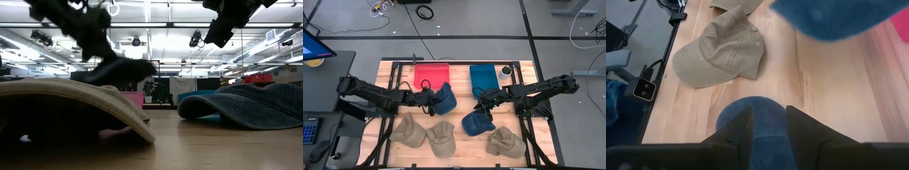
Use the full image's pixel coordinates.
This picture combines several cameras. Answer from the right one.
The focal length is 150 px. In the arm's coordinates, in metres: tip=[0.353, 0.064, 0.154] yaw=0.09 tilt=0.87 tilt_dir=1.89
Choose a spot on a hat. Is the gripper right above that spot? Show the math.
Hat: at (767, 117)
Spot straight below the gripper: (789, 142)
Error right in the picture ~ -0.030 m
Error up in the picture ~ 0.035 m
Picture right, in the arm's axes = (cos(yaw), sin(yaw)) = (cos(0.09), sin(0.09)) = (0.996, 0.090)
Picture up, in the arm's axes = (-sin(yaw), cos(yaw)) = (-0.090, 0.996)
Move = error right * picture right + error up * picture up = -0.030 * (0.996, 0.090) + 0.035 * (-0.090, 0.996) = (-0.033, 0.032) m
Goal = tip + move = (0.353, 0.064) + (-0.033, 0.032) = (0.320, 0.096) m
Distance to move = sqrt((-0.033)**2 + 0.032**2) = 0.046 m
Lined up (within 0.02 m)? 0.046 >= 0.02, so no
